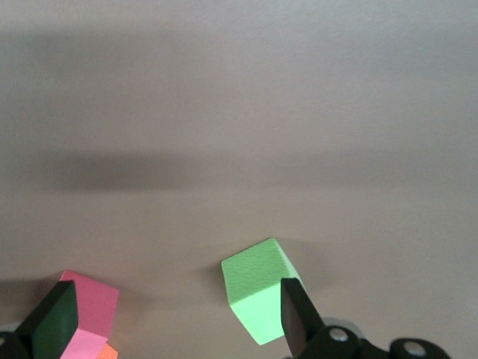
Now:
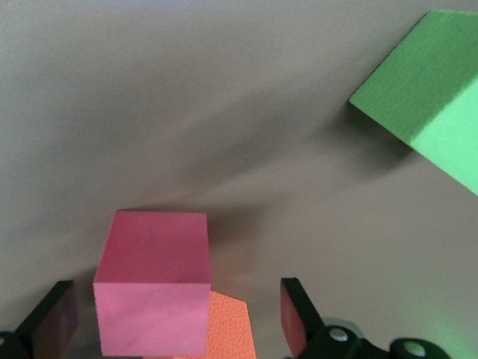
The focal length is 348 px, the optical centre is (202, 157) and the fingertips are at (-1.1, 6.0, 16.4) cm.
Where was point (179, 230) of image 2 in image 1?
[100, 296]
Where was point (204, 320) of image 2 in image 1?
[94, 358]
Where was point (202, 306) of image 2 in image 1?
[96, 351]
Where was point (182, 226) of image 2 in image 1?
[102, 294]
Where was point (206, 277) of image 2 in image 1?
[106, 334]
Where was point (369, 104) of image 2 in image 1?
[227, 271]
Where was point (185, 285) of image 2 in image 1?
[93, 335]
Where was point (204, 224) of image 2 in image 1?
[116, 297]
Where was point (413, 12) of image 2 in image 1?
[264, 235]
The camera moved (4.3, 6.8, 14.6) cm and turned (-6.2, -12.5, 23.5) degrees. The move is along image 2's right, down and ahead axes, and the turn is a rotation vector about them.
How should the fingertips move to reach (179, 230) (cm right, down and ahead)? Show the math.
In image 1: (100, 296)
Lens distortion: small
Corrected for the turn = (100, 296) rotated by (6.2, 12.5, -23.5) degrees = (231, 265)
Parallax in x = 231 - 179 = 52 px
Pixels from centre = 231 - 202 = 29 px
Depth = (focal length * move right - pixels from centre * move ahead) / parallax = (348 * 4.3 - 29 * 14.6) / 52 = (1496.4 - 423.4) / 52 = 1073 / 52 = 20.6 cm
Right of the camera = (x - centre x) * depth / focal length = (179 - 202) * 20.6 / 348 = -1.4 cm
Down from the camera = (y - centre y) * depth / focal length = (230 - 157) * 20.6 / 348 = 4.3 cm
Offset = (right, down, depth) - fingertips = (-1.4, 4.3, 20.6) - (-1.1, 6.0, 16.4) = (-0.3, -1.7, 4.2) cm
Between the fingers? no
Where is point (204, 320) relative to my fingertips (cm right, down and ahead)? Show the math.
In image 1: (94, 358)
Lens distortion: small
Corrected for the turn = (94, 358) rotated by (6.2, 12.5, -23.5) degrees = (249, 318)
Parallax in x = 249 - 204 = 45 px
Pixels from centre = 249 - 202 = 47 px
Depth = (focal length * move right - pixels from centre * move ahead) / parallax = (348 * 4.3 - 47 * 14.6) / 45 = (1496.4 - 686.2) / 45 = 810.2 / 45 = 18.0 cm
Right of the camera = (x - centre x) * depth / focal length = (204 - 202) * 18.0 / 348 = 0.1 cm
Down from the camera = (y - centre y) * depth / focal length = (320 - 157) * 18.0 / 348 = 8.4 cm
Offset = (right, down, depth) - fingertips = (0.1, 8.4, 18.0) - (-1.1, 6.0, 16.4) = (1.2, 2.4, 1.6) cm
Between the fingers? no
